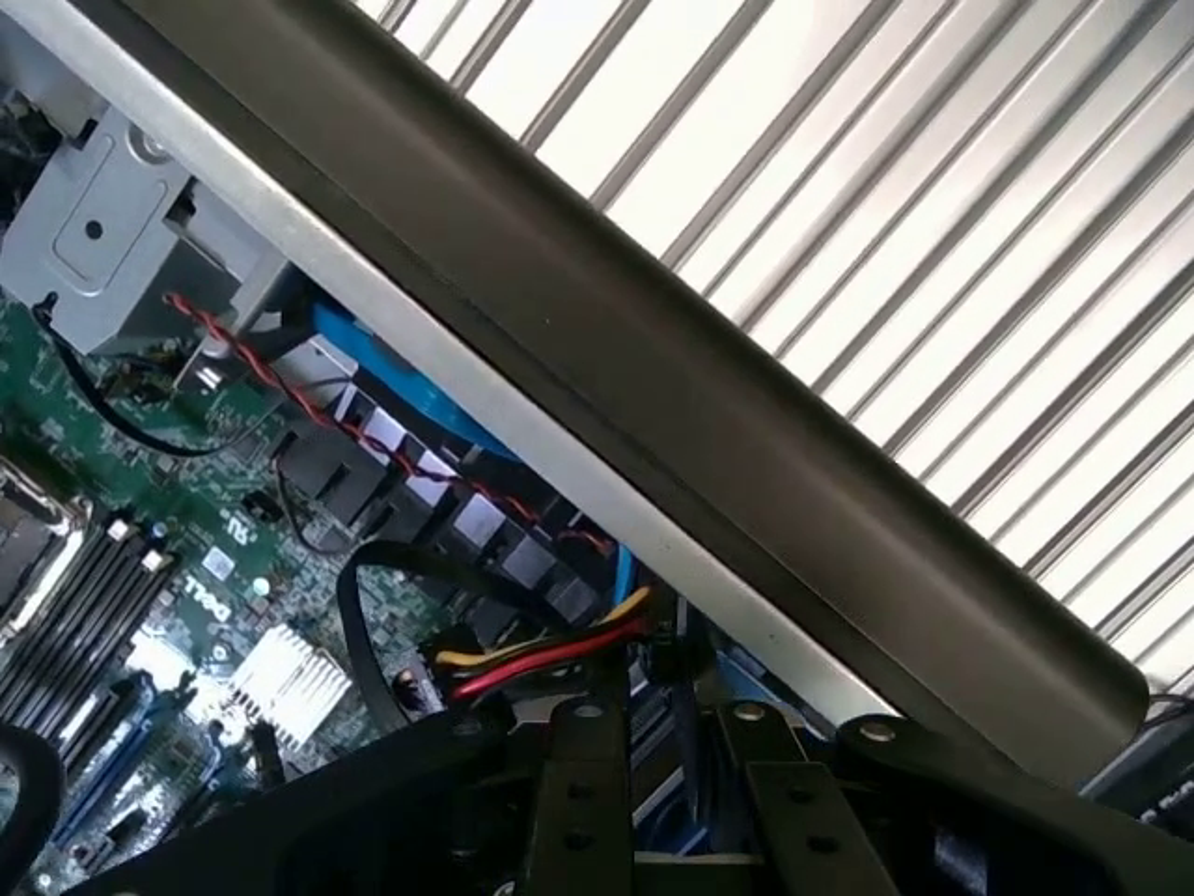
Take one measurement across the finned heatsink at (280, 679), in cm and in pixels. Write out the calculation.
True size: about 4.6 cm
Edge pixels: (247, 655), (328, 716)
Size in pixels = sqrt((328 - 247)^2 + (716 - 655)^2) = 101 px
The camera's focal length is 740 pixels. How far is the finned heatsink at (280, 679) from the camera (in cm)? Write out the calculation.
Depth = focal length * true size / size in pixels = 740 * 4.6 / 101 = 33.7 cm
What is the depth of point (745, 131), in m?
0.304
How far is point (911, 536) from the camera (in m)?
0.147
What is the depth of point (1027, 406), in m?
0.305
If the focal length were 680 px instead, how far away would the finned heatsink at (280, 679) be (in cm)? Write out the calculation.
Depth = focal length * true size / size in pixels = 680 * 4.6 / 101 = 31.0 cm
